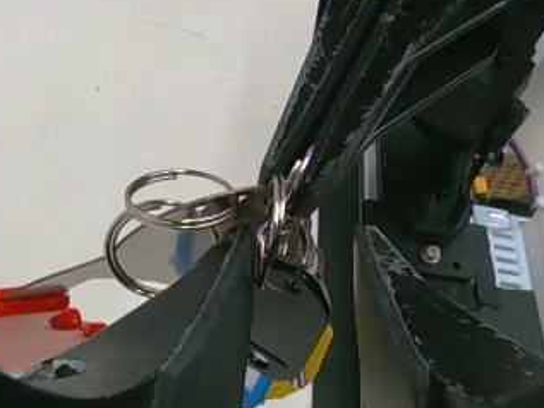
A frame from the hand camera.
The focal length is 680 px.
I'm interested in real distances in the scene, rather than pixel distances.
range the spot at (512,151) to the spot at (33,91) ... 395 mm
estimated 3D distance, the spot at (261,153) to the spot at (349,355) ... 172 mm
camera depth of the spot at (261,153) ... 530 mm
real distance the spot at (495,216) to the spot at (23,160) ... 361 mm
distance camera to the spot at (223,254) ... 126 mm
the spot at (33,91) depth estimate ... 525 mm
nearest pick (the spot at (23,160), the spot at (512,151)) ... the spot at (23,160)
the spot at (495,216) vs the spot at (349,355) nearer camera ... the spot at (349,355)
